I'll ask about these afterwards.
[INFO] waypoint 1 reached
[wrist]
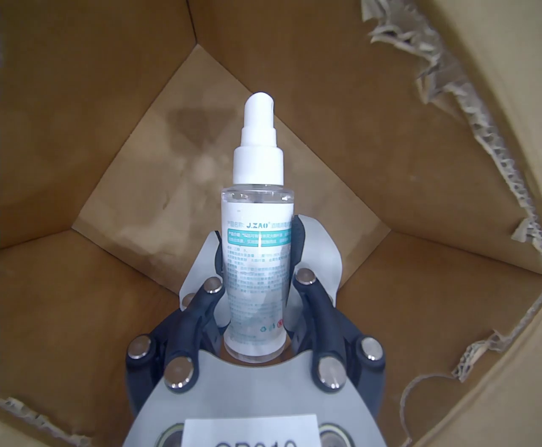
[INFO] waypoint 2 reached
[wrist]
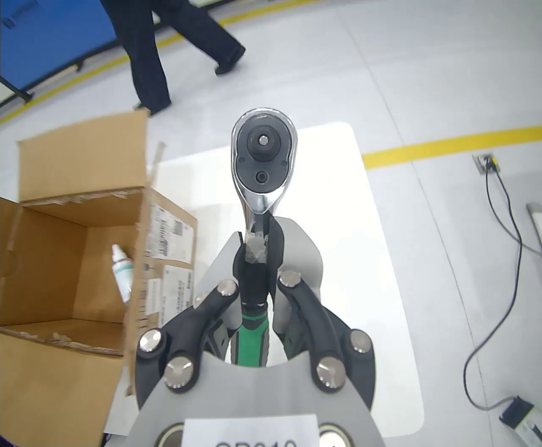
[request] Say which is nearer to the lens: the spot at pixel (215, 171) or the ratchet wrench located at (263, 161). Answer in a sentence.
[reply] The ratchet wrench located at (263, 161) is closest.
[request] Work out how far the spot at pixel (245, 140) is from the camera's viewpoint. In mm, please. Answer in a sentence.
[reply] The camera is 104mm from the spot at pixel (245, 140).
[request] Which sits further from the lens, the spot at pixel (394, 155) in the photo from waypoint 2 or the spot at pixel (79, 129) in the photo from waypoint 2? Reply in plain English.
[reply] Looks like the spot at pixel (394, 155) in the photo from waypoint 2.
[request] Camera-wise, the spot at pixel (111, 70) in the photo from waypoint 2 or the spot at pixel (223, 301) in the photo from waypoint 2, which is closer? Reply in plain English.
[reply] Looks like the spot at pixel (223, 301) in the photo from waypoint 2.
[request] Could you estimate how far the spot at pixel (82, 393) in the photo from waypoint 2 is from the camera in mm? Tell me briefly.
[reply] Depth: 234mm.
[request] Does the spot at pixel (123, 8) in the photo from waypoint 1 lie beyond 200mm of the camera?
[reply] No
